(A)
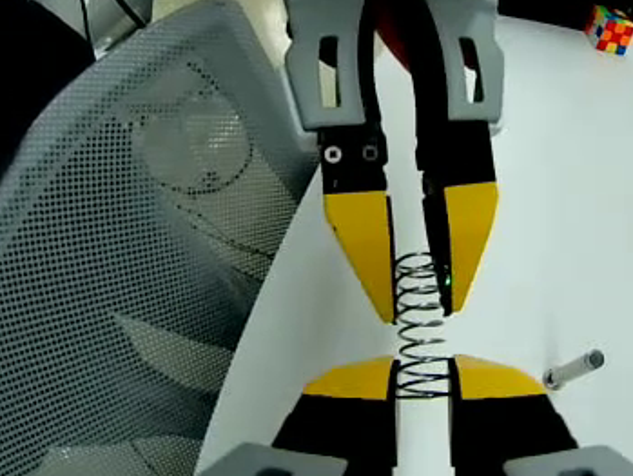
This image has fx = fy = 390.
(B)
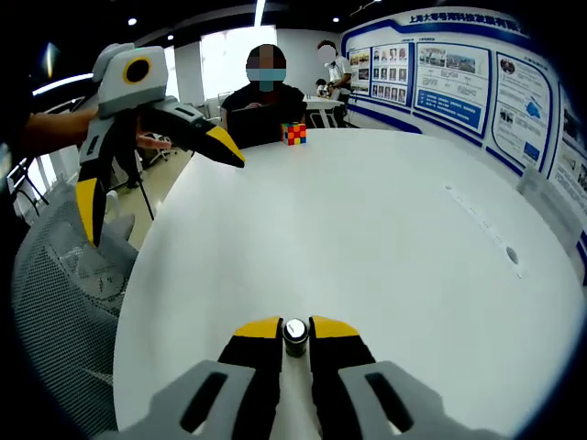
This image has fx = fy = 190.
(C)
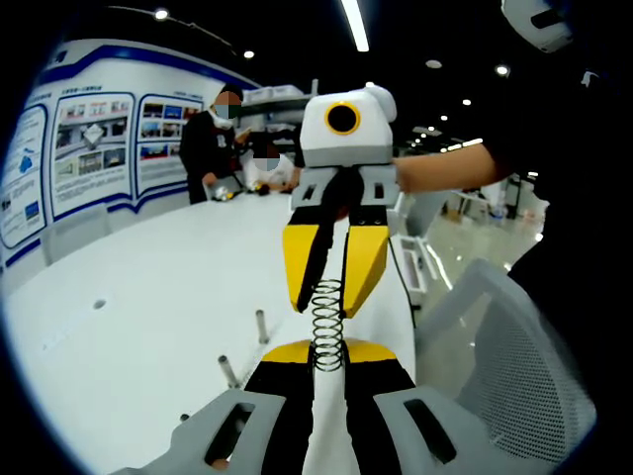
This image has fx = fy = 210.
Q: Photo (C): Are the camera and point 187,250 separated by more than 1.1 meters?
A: No
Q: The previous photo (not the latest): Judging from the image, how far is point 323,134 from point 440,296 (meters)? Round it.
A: Approx. 0.58 meters
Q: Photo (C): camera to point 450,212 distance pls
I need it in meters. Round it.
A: Approx. 4.63 meters
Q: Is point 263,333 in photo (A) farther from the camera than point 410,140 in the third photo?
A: No
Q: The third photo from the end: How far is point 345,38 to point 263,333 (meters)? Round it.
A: Approx. 0.19 meters
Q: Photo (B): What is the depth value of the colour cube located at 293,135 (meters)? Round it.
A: Approx. 0.49 meters
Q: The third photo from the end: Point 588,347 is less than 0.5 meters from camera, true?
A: Yes
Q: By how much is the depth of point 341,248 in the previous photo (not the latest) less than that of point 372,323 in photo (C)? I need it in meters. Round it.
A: 0.12 meters
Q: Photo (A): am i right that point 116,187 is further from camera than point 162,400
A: No
